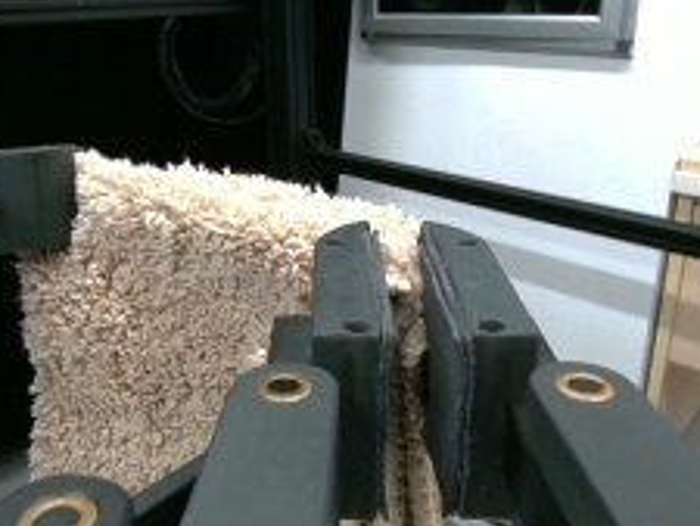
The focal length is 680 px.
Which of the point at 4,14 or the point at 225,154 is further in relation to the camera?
the point at 225,154

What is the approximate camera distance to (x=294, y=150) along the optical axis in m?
1.43

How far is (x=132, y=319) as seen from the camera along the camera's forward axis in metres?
0.16

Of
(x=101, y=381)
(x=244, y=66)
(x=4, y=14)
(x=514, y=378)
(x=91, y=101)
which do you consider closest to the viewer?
(x=514, y=378)

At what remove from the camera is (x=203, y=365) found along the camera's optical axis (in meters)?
0.16

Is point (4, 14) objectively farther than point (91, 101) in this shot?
No

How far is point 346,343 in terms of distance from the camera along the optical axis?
0.08 meters

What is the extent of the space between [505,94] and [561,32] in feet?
0.58

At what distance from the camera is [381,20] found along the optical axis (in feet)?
4.98

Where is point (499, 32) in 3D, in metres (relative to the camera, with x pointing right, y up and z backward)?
(0.298, 0.461, -1.337)

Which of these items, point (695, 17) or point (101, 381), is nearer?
point (101, 381)

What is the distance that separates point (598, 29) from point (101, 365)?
4.086 ft

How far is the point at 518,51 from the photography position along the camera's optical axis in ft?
4.41

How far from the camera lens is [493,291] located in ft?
0.29

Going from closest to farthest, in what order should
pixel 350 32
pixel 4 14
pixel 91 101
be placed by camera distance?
pixel 4 14 < pixel 91 101 < pixel 350 32

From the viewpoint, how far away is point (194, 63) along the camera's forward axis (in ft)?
4.57

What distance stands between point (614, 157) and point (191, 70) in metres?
0.86

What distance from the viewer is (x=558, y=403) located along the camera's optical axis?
0.224 feet

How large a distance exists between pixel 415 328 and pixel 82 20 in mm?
1183

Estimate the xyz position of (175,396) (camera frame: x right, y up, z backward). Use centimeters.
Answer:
(-4.1, -3.2, -16.1)

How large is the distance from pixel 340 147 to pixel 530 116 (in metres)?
0.44

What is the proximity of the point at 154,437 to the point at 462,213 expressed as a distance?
1.45 metres

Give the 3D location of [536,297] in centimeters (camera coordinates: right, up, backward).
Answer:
(40.9, -7.4, -149.8)
